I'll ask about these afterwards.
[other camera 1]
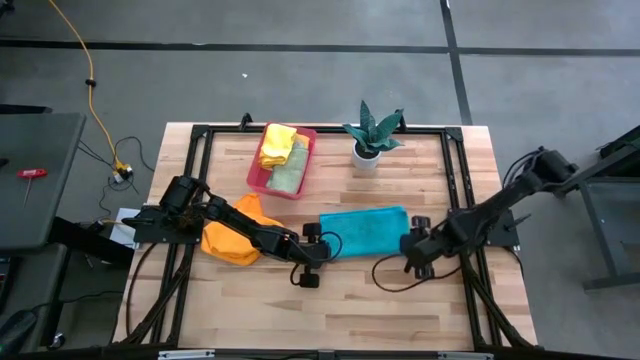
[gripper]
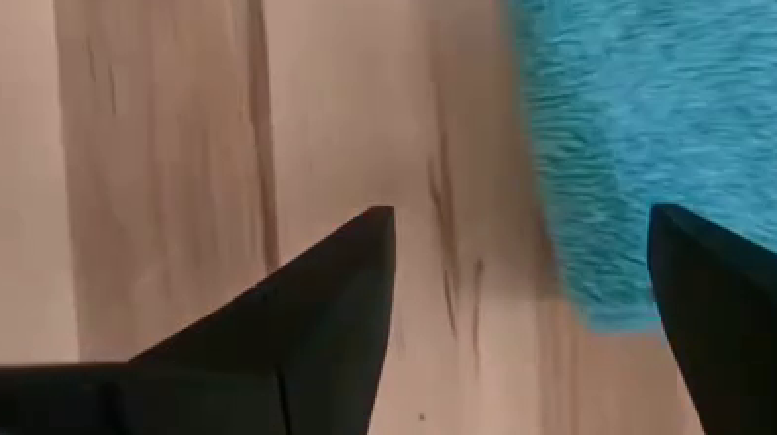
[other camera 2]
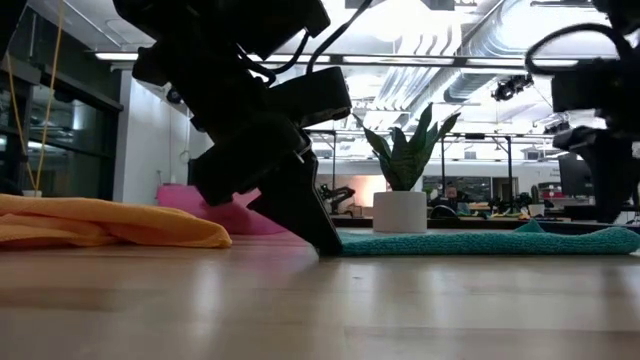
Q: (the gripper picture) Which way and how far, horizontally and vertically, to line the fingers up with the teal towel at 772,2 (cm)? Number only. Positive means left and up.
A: (-5.3, 3.3)
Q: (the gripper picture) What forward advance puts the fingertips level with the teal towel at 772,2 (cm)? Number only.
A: 3.8
